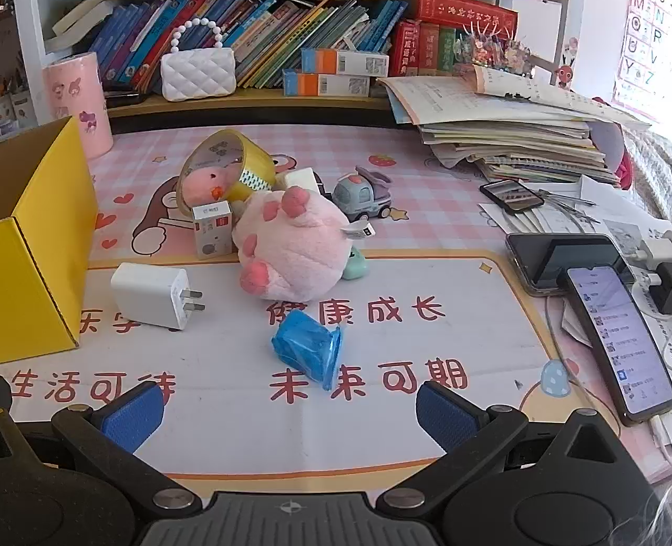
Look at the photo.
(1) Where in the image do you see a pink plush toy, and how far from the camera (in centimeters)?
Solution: (292, 253), 26 cm
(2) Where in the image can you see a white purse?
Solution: (197, 74)
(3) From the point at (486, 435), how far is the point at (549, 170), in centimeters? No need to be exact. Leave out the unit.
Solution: 53
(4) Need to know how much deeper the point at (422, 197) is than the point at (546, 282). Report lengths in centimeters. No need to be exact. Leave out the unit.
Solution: 12
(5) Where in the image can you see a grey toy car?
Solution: (365, 197)
